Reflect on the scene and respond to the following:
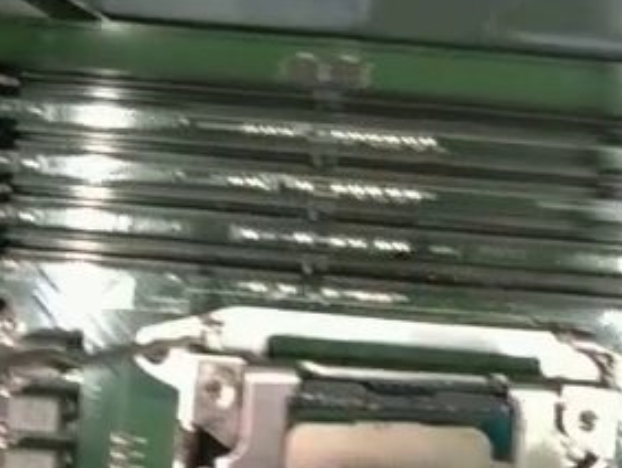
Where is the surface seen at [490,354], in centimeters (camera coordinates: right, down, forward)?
(3.5, 2.3, 17.0)

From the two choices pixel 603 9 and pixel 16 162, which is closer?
pixel 603 9

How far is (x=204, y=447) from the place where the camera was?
171 millimetres

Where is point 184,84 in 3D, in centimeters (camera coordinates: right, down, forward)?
(-2.4, -2.9, 16.7)

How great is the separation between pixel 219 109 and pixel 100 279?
41 millimetres

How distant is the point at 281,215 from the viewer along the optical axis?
169 millimetres

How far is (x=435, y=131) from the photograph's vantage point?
0.549ft

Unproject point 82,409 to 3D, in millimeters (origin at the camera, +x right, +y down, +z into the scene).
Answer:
(-45, 35, 174)

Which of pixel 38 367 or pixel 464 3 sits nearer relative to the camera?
pixel 464 3

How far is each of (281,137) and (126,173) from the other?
0.031 metres

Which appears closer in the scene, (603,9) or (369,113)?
(603,9)

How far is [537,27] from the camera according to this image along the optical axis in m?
0.152

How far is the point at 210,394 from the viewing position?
16.9 cm

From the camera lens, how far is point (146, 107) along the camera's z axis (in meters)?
0.168

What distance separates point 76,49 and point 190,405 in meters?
0.072

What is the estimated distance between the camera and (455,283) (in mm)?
170

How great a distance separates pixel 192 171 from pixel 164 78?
19 millimetres

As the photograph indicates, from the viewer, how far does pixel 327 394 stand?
16.9 cm

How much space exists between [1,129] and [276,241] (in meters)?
0.056

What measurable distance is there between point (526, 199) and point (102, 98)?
0.084 m

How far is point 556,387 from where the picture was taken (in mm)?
167
